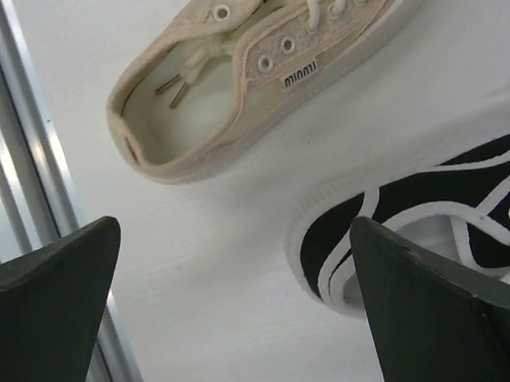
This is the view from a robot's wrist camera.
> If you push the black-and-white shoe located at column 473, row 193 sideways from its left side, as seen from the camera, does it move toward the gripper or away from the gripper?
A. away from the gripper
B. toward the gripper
A. away from the gripper
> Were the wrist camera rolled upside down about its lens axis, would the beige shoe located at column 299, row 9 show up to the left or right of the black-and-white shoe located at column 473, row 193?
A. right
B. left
A. right
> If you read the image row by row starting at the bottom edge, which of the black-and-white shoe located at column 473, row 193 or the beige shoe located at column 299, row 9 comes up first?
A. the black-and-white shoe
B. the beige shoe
A. the black-and-white shoe
